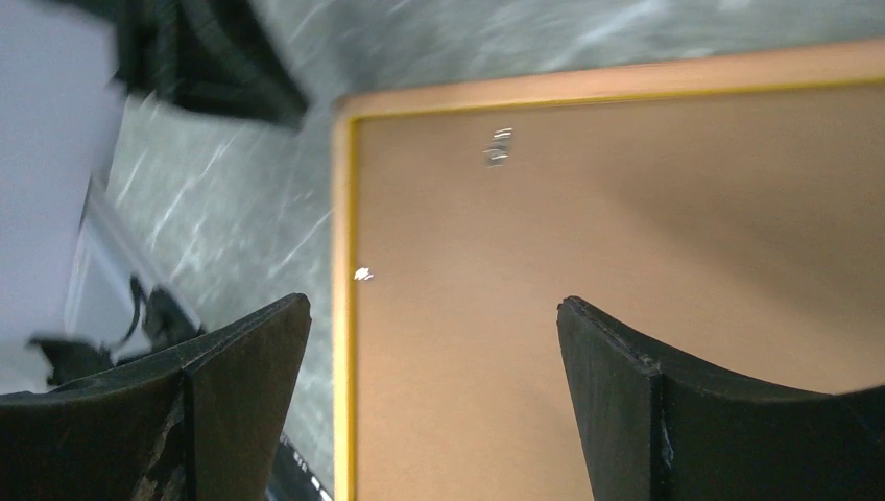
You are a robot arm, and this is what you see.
Query: Determine the left-right offset of the brown fibreboard backing at (687, 209) from the fingertips. In millimeters, please. Just the number. Use signs: + is left.
Result: -127
Query: How far ahead of the fingertips is the brown fibreboard backing at (687, 209), measured along the gripper's pointing direction? In millimeters, please. Just the number.
Result: 84
